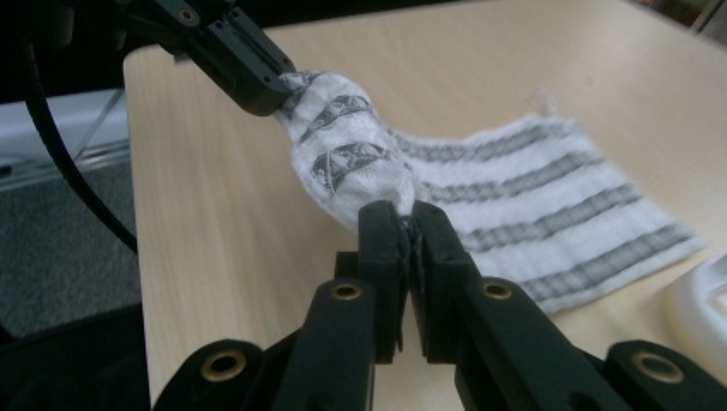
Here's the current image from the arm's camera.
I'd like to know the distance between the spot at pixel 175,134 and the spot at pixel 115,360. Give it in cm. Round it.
Looks like 20 centimetres.

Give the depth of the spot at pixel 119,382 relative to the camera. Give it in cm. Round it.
The camera is 28 centimetres from the spot at pixel 119,382.

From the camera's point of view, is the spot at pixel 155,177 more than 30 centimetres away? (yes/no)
No

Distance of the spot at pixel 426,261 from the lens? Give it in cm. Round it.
Maybe 8 centimetres.

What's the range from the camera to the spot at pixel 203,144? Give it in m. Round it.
0.26 metres or so.

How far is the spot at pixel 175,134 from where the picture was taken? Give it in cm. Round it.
The camera is 26 centimetres from the spot at pixel 175,134.

